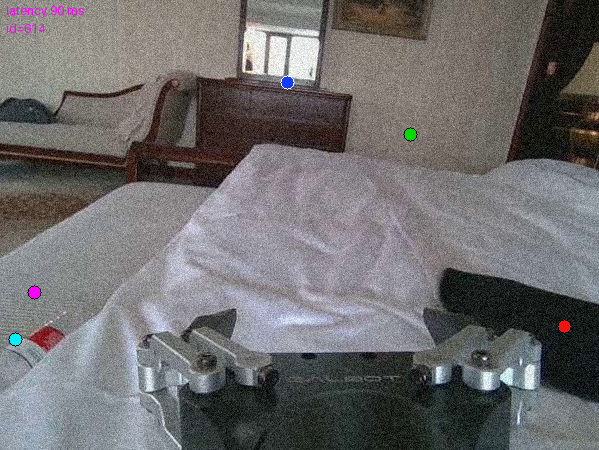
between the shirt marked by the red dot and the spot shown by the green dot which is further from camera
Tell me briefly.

The spot shown by the green dot, by depth.

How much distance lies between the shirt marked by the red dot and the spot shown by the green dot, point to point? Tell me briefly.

Looks like 3.4 metres.

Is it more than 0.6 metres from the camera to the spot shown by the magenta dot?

Yep

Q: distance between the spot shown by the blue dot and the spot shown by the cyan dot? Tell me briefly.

3.1 metres or so.

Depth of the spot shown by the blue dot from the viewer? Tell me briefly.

Depth: 3.5 metres.

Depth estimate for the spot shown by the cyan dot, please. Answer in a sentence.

The depth is 0.7 metres.

